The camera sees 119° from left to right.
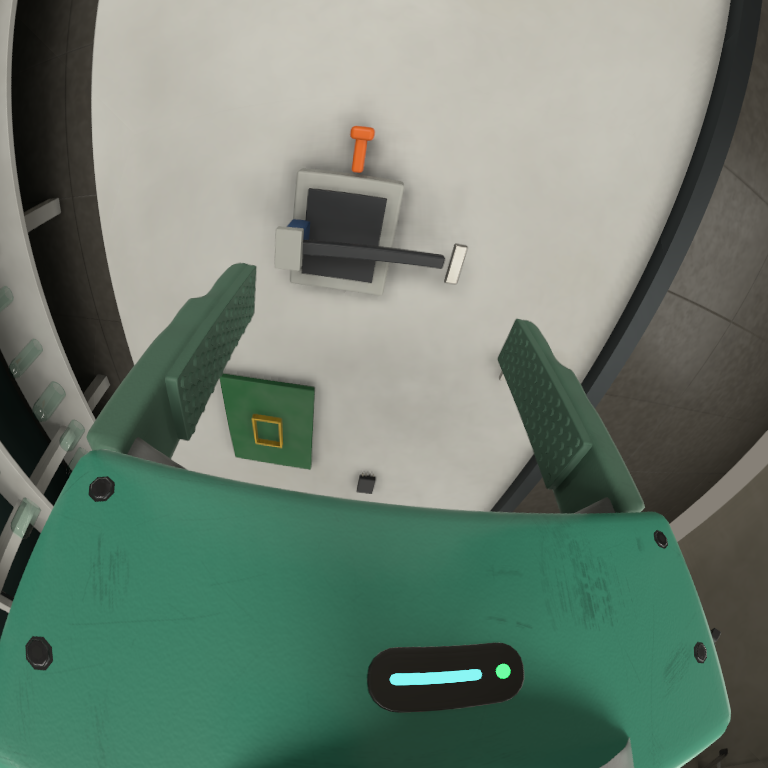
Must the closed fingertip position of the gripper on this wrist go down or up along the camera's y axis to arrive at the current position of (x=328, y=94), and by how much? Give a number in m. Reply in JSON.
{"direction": "up", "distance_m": 0.223}

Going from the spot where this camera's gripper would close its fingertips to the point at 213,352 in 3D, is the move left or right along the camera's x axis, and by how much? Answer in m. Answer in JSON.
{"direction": "left", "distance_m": 0.050}

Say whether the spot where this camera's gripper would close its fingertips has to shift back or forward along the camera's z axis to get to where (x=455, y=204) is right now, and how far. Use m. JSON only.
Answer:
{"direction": "forward", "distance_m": 0.173}

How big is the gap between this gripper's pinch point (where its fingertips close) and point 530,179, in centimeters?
26.2

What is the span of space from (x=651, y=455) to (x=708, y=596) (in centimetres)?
260.4

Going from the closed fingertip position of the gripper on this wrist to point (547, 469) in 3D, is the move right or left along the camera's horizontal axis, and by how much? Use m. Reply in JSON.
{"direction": "right", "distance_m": 0.050}

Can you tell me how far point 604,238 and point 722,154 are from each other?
0.184 m

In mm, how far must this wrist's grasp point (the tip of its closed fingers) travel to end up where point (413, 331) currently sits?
277

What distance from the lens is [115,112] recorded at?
0.762ft

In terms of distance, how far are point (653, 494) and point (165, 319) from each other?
319.6 centimetres

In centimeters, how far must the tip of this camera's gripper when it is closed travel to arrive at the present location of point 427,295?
25.5

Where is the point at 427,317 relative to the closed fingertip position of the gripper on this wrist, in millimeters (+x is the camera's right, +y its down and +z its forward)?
(47, -46, 260)

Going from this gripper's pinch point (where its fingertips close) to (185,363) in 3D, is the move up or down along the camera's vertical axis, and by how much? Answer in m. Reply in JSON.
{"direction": "down", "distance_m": 0.023}

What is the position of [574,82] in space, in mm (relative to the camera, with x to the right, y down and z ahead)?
(172, -272, 222)

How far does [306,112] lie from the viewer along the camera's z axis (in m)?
0.259

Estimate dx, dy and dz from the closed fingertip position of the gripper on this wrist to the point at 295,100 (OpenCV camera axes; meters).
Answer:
(-0.079, -0.221, 0.108)

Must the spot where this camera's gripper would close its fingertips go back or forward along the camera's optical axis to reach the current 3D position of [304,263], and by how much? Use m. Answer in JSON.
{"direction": "forward", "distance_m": 0.192}

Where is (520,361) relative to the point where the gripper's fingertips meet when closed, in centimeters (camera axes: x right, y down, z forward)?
(5.1, 1.9, -0.9)

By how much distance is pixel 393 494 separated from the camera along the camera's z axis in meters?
0.652

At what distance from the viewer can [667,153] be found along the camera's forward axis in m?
0.248
